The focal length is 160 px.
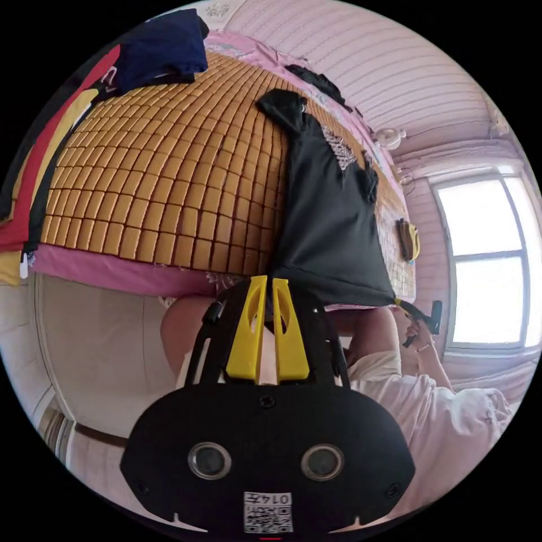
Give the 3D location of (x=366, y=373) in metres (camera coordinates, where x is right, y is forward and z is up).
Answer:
(0.272, 0.360, -0.281)

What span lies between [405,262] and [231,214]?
1.15 metres

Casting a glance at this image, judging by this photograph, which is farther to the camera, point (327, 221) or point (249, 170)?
point (327, 221)

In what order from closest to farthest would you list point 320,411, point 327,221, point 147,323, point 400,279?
point 320,411, point 327,221, point 147,323, point 400,279

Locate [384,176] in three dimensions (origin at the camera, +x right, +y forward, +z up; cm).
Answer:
(83.2, 85.8, 73.3)

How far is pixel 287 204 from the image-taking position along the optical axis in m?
0.29

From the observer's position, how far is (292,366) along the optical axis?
0.205 ft

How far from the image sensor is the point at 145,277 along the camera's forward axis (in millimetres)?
178

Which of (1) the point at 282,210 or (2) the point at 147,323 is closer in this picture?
(1) the point at 282,210

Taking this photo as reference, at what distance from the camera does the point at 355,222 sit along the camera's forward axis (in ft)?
1.43

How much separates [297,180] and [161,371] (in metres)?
0.93

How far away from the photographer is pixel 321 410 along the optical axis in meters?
0.04

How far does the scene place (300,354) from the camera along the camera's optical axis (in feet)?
0.22

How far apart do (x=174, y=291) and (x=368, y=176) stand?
0.81m

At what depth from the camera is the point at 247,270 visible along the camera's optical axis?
0.810 feet

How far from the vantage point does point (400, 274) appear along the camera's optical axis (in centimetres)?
74.7

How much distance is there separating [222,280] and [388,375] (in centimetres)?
49.9

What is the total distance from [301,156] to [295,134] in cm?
8.3

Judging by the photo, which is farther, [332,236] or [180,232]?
[332,236]

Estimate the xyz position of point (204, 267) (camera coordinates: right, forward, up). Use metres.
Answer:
(-0.095, 0.210, 0.012)

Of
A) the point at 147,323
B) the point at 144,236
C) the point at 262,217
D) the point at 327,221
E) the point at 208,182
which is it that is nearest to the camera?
the point at 144,236

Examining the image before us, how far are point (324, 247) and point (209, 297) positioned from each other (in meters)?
0.26

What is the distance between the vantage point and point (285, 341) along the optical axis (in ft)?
0.24
